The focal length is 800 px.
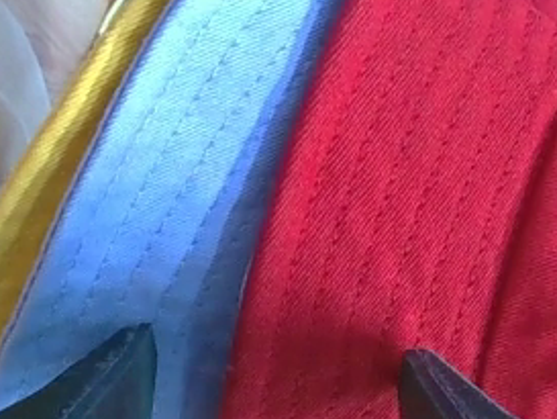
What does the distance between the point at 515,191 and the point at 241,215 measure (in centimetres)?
5.3

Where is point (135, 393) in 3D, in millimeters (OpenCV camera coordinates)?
(-23, 30, 129)

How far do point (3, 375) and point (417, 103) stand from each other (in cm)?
8.7

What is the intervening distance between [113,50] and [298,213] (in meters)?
0.042

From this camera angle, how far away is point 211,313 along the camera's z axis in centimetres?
14.7

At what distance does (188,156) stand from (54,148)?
2.2 cm

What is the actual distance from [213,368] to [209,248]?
2.5cm

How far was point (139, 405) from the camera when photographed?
0.130 meters

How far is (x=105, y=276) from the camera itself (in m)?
0.137

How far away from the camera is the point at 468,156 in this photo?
0.150 metres

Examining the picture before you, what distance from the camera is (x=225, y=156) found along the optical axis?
0.456ft

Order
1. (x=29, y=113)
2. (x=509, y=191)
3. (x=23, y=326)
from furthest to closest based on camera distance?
1. (x=29, y=113)
2. (x=509, y=191)
3. (x=23, y=326)

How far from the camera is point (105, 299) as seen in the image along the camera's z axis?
0.139 m

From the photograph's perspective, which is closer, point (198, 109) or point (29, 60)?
point (198, 109)

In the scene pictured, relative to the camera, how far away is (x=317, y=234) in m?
0.143

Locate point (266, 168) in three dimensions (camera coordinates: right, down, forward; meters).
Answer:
(-0.002, -0.007, 0.143)

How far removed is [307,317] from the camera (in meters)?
0.145

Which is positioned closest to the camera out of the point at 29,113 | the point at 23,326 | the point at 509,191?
the point at 23,326

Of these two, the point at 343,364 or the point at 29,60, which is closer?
the point at 343,364

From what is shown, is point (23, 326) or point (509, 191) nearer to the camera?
point (23, 326)

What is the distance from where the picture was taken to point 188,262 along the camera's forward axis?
143mm

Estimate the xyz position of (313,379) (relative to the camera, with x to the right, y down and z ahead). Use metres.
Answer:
(0.006, 0.032, 0.147)

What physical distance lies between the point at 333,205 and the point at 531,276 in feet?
0.140
